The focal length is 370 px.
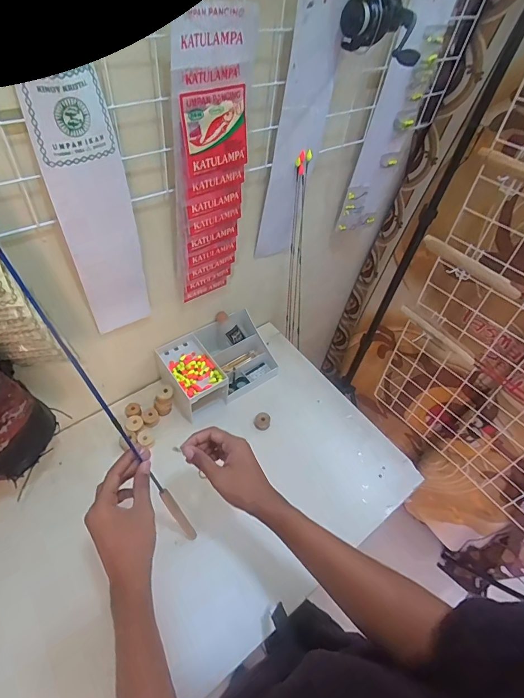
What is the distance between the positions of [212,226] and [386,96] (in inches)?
15.34

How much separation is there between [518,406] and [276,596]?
651mm

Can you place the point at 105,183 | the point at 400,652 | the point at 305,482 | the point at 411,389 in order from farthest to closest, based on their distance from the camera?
the point at 411,389, the point at 305,482, the point at 105,183, the point at 400,652

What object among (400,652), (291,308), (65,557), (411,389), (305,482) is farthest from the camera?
(411,389)

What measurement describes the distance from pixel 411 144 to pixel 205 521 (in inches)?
35.22

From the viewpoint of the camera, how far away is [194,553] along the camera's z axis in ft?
2.05

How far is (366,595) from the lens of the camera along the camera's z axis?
1.280 feet

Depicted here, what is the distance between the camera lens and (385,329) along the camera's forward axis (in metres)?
1.13

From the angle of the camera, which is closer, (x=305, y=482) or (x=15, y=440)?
(x=15, y=440)

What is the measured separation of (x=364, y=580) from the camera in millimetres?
398

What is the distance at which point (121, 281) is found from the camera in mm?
574

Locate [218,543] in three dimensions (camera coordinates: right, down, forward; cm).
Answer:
(-7.4, 32.7, 64.1)

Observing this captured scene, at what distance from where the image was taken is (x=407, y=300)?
1.03 m

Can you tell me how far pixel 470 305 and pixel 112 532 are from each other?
0.76 metres

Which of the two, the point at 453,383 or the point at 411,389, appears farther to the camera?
the point at 411,389

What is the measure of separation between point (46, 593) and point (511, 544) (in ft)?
3.67

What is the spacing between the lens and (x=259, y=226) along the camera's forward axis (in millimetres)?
708

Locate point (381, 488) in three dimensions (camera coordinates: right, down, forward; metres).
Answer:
(0.229, 0.267, 0.740)

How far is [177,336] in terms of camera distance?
2.628 feet

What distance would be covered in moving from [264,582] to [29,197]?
0.65 metres

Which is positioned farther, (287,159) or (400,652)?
(287,159)

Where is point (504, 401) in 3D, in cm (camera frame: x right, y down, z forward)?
(54.9, 11.6, 87.2)

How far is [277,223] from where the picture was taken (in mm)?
712
